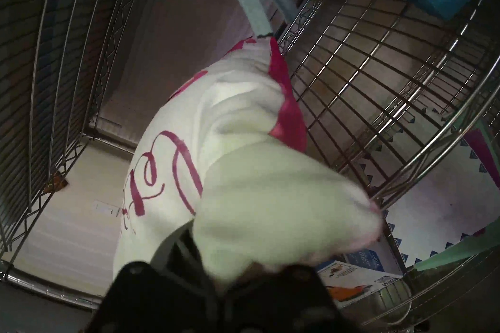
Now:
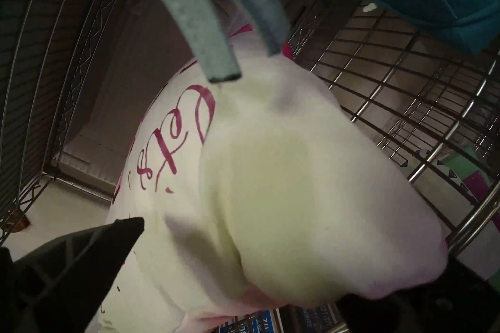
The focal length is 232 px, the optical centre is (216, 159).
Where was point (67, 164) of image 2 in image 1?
[101, 128]
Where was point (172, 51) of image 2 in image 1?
[194, 16]
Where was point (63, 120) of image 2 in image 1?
[100, 85]
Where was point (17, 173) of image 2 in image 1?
[64, 132]
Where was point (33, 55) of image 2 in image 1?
[80, 26]
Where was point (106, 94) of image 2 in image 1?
[134, 60]
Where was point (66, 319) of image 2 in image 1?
on the gripper
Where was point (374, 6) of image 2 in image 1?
out of view
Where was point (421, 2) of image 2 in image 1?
out of view
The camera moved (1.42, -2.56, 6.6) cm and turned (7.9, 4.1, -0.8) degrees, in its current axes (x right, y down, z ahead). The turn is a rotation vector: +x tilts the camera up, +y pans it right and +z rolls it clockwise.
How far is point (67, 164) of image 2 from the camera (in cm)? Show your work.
Same point in image 1: (101, 128)
Lens distortion: too large to triangulate
Depth by eye ≈ 70.2 cm
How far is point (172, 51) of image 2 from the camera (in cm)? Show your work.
Same point in image 1: (194, 16)
Lens distortion: too large to triangulate
Depth by eye ≈ 57.4 cm
